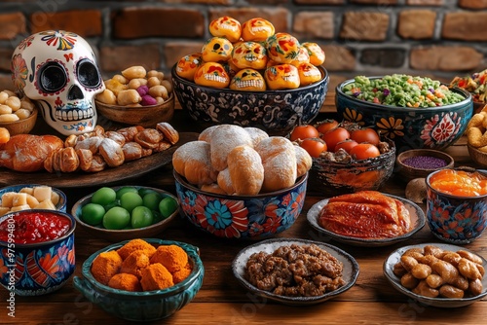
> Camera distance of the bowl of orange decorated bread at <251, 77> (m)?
1.586 m
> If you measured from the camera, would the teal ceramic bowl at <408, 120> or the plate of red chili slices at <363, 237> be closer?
the plate of red chili slices
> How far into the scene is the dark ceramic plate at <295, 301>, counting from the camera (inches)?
48.6 in
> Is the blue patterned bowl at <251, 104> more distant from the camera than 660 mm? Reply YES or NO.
YES
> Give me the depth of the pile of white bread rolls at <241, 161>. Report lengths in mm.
1323 mm
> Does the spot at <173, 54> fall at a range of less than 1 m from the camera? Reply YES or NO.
NO
